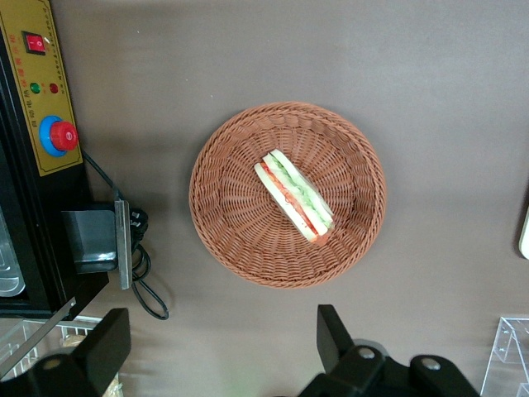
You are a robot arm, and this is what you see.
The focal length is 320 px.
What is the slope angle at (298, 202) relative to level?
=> 44 deg
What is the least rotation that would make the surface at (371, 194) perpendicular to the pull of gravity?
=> 65 deg
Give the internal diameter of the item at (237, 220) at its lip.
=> 11 inches
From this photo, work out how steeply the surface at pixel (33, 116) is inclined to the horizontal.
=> 90 deg
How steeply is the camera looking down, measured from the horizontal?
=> 71 deg
